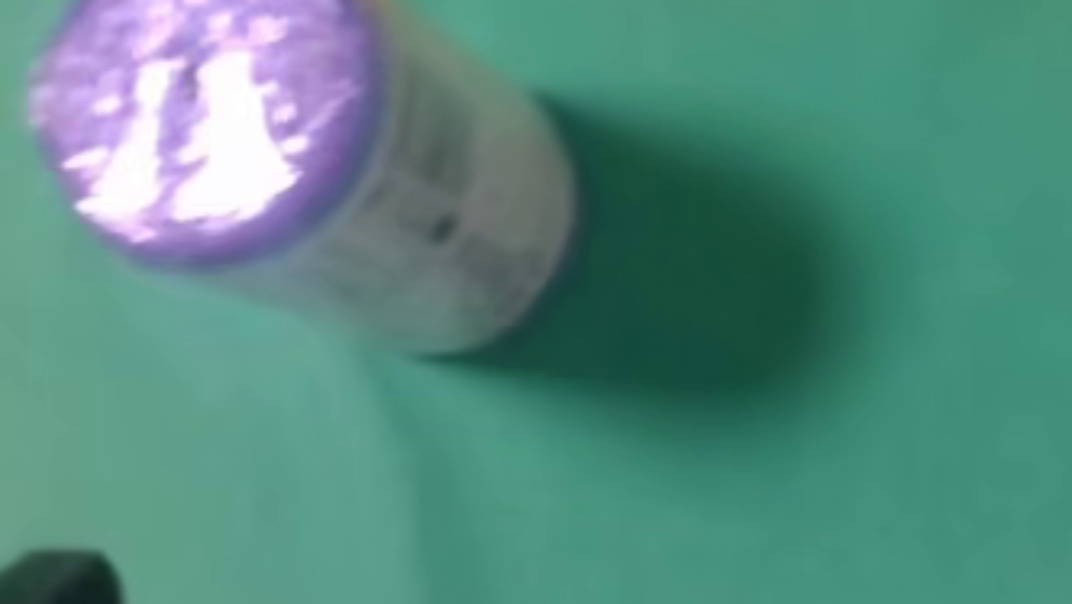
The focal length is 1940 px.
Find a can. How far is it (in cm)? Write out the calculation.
Pixel: (247, 117)
Endpoints: (210, 278), (408, 15)
Size in the image = sqrt((408 - 210)^2 + (278 - 15)^2) = 329 px
Physical size ≈ 5.6 cm
Distance = focal length * physical size / size in the image = 1940 * 5.6 / 329 = 33.0 cm
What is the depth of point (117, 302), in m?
0.455
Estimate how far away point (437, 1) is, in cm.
45.2
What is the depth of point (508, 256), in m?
0.396
